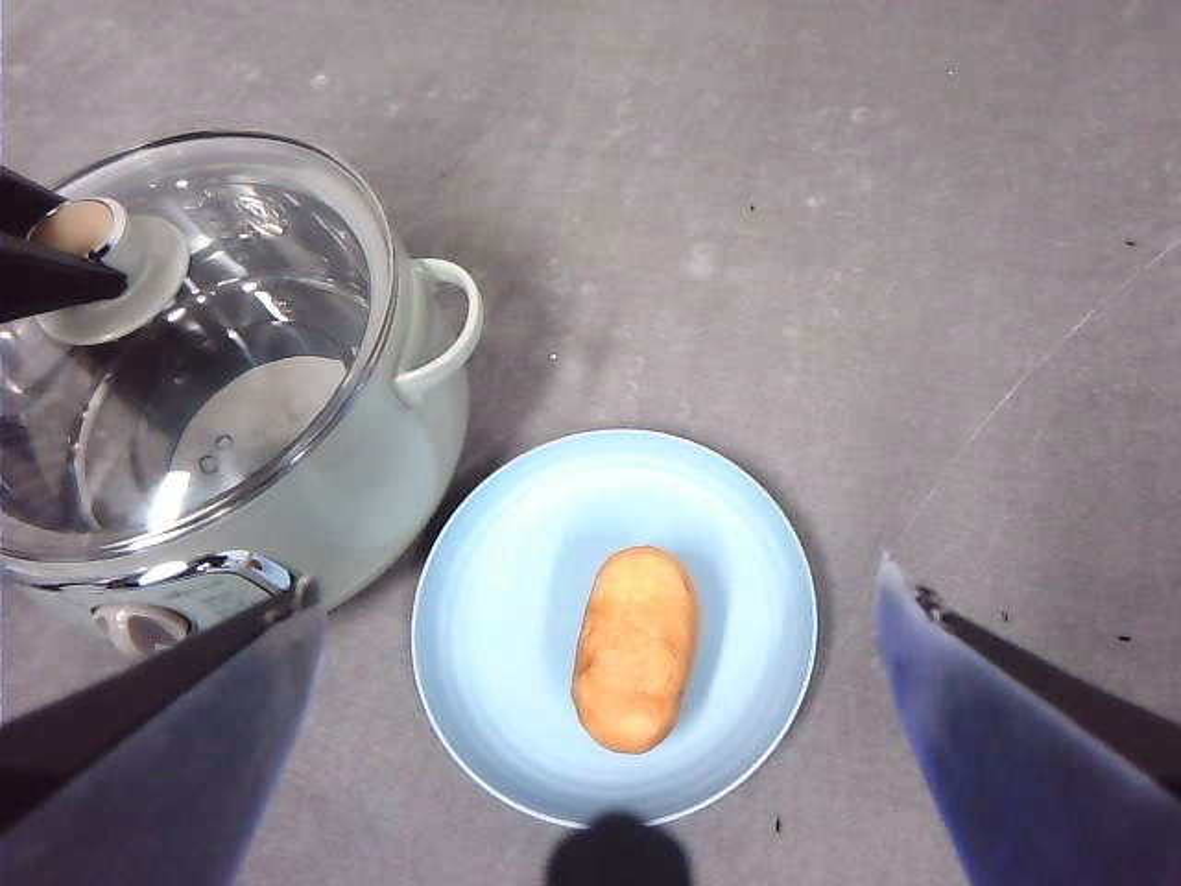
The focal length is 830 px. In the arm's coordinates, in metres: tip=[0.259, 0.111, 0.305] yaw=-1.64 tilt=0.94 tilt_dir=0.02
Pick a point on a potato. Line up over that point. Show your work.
Potato: pixel (637, 645)
Going straight down, the gripper lands at: (671, 842)
Offset right in the picture ≈ -0.011 m
Offset up in the picture ≈ 0.070 m
Picture right, in the arm's axes = (cos(yaw), sin(yaw)) = (cos(-1.64), sin(-1.64)) = (-0.069, -0.998)
Picture up, in the arm's axes = (-sin(yaw), cos(yaw)) = (0.998, -0.069)
Move = offset right × picture right + offset up × picture up = -0.011 × (-0.069, -0.998) + 0.070 × (0.998, -0.069) = (0.071, 0.006) m
Target = tip + move = (0.259, 0.111) + (0.071, 0.006) = (0.330, 0.117) m
Length of the move = √(0.071² + 0.006²) = 0.071 m
Lined up before moving (within 0.02 m)? 0.071 ≥ 0.02, so no
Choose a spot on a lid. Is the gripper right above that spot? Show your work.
Lid: pixel (144, 432)
Going straight down, the gripper lands at: (671, 842)
Offset right in the picture ≈ -0.299 m
Offset up in the picture ≈ 0.214 m
Picture right, in the arm's axes = (cos(yaw), sin(yaw)) = (cos(-1.64), sin(-1.64)) = (-0.069, -0.998)
Picture up, in the arm's axes = (-sin(yaw), cos(yaw)) = (0.998, -0.069)
Move = offset right × picture right + offset up × picture up = -0.299 × (-0.069, -0.998) + 0.214 × (0.998, -0.069) = (0.234, 0.284) m
Target = tip + move = (0.259, 0.111) + (0.234, 0.284) = (0.493, 0.395) m
Length of the move = √(0.234² + 0.284²) = 0.368 m
Lined up (within 0.02 m)? 0.368 ≥ 0.02, so no
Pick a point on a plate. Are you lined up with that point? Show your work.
Plate: pixel (513, 562)
Going straight down, the gripper lands at: (671, 842)
Offset right in the picture ≈ -0.080 m
Offset up in the picture ≈ 0.135 m
Picture right, in the arm's axes = (cos(yaw), sin(yaw)) = (cos(-1.64), sin(-1.64)) = (-0.069, -0.998)
Picture up, in the arm's axes = (-sin(yaw), cos(yaw)) = (0.998, -0.069)
Move = offset right × picture right + offset up × picture up = -0.080 × (-0.069, -0.998) + 0.135 × (0.998, -0.069) = (0.140, 0.071) m
Target = tip + move = (0.259, 0.111) + (0.140, 0.071) = (0.399, 0.182) m
Length of the move = √(0.140² + 0.071²) = 0.157 m
Lined up (within 0.02 m)? 0.157 ≥ 0.02, so no
